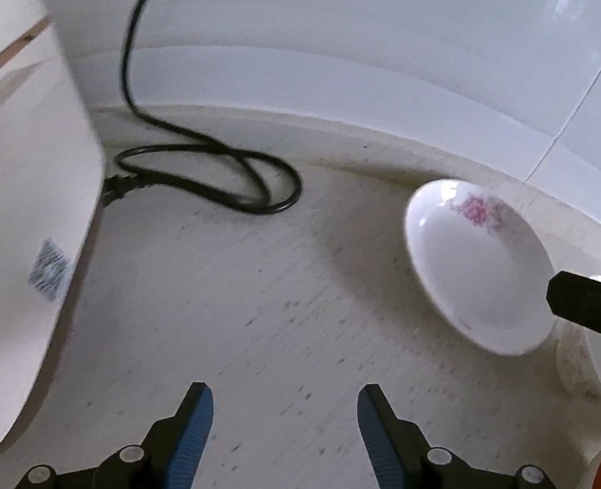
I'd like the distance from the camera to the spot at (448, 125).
Around 21.1 cm.
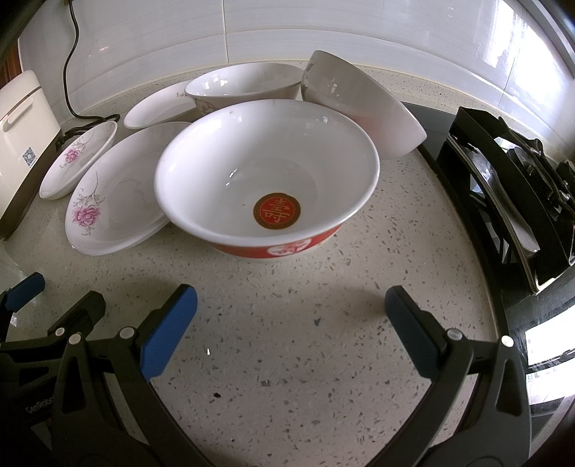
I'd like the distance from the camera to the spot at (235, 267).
Around 11.1 cm.
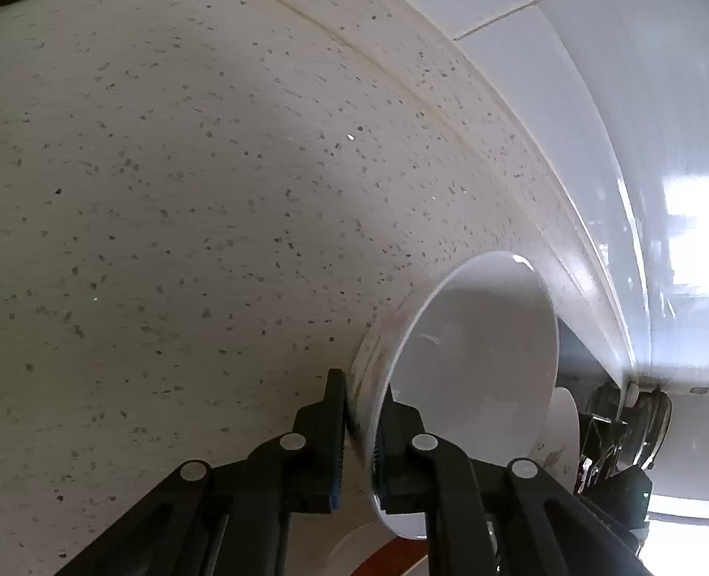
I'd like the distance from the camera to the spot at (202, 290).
Around 11.9 cm.
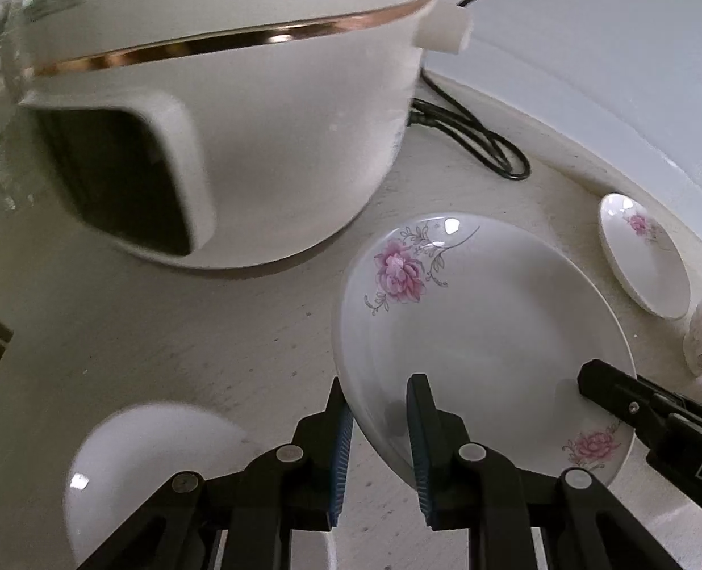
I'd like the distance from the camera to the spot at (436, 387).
Around 12.6 cm.
